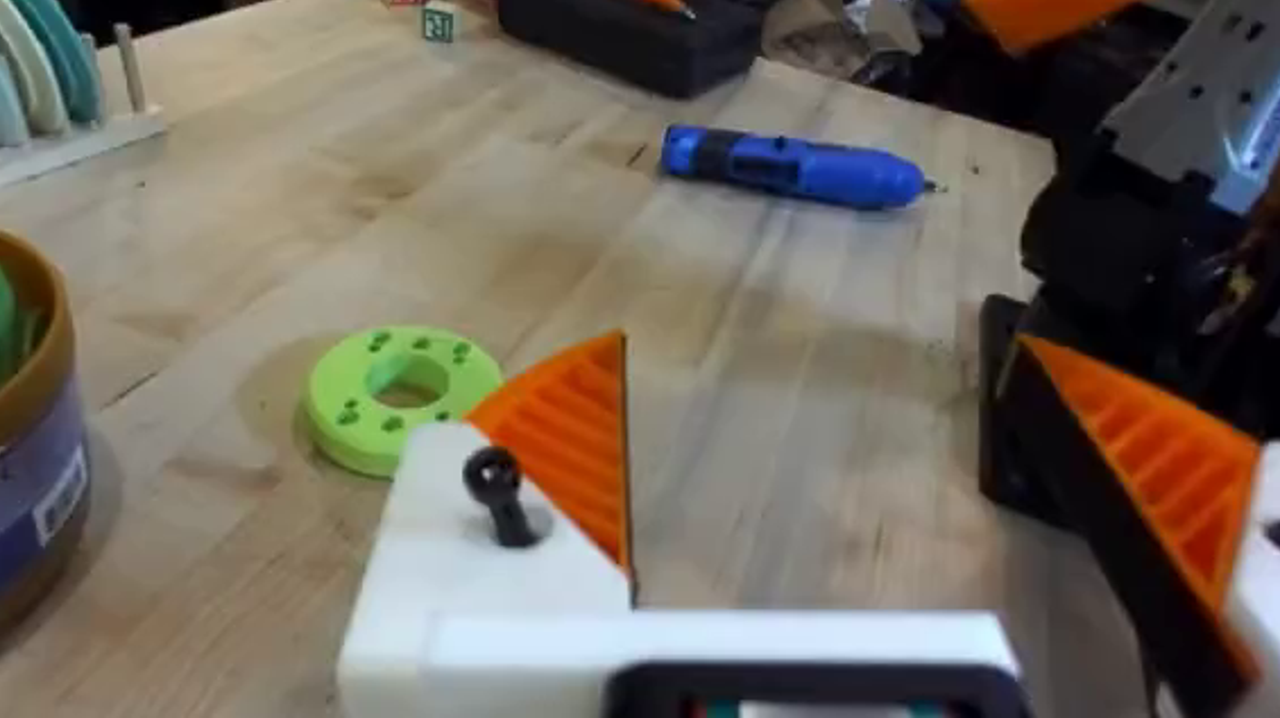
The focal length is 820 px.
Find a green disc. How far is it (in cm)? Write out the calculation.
Position in the image: (399, 379)
Opposite edges: (320, 447), (454, 335)
Apparent size = √((454 - 320)² + (447 - 335)²) = 175 px
True size ≈ 8.6 cm
Distance = focal length · true size / apparent size = 820 · 8.6 / 175 = 40.3 cm
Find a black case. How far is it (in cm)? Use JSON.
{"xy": [671, 53], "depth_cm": 77.2}
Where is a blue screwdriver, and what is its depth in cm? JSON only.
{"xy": [864, 177], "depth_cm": 64.0}
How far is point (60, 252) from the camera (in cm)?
45.3
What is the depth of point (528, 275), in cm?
51.0
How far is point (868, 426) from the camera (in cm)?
44.7
